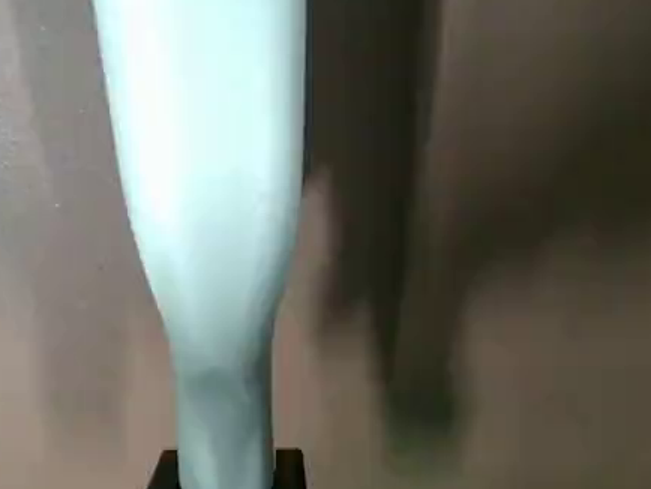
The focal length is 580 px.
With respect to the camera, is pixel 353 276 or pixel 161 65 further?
pixel 353 276

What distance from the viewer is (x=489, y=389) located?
21.9cm

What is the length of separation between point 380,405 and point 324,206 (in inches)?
3.33

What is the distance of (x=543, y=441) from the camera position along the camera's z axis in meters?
0.233

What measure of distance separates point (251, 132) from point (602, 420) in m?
0.195

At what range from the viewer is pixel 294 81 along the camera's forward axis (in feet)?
0.345

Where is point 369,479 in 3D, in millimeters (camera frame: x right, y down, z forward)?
(18, 97, 237)

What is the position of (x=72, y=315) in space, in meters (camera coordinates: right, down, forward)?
(-0.088, 0.025, 0.193)

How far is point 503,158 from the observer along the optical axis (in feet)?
0.584

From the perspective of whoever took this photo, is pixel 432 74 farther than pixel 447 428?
No

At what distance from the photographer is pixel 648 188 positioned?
18.5 cm

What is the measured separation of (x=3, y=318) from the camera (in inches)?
7.55

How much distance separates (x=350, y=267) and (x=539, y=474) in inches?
5.01

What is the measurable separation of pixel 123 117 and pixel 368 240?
101 mm

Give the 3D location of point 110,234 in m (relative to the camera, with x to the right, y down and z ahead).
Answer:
(-0.069, -0.003, 0.180)

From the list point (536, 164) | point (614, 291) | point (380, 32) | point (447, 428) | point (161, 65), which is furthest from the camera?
point (447, 428)

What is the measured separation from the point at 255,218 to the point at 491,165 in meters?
0.097

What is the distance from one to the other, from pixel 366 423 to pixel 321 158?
4.24 inches

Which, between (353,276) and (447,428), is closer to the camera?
(353,276)

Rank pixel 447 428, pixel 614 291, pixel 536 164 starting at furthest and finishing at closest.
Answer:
pixel 447 428 > pixel 614 291 > pixel 536 164

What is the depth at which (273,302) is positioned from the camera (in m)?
0.115

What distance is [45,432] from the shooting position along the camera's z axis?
8.51 inches

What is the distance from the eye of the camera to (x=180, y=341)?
0.113m
